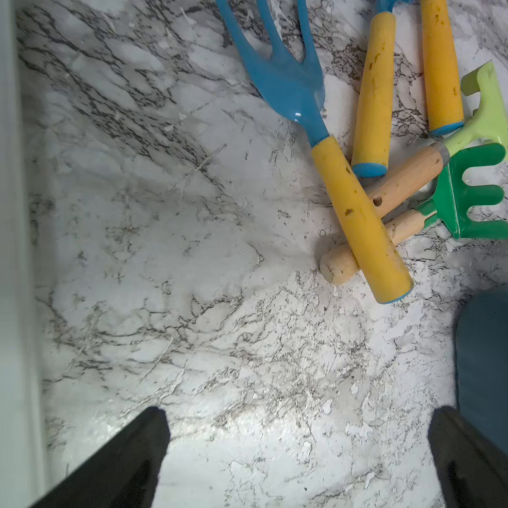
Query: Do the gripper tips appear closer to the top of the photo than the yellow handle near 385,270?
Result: no
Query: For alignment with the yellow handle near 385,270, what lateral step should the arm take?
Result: right 5.4 cm
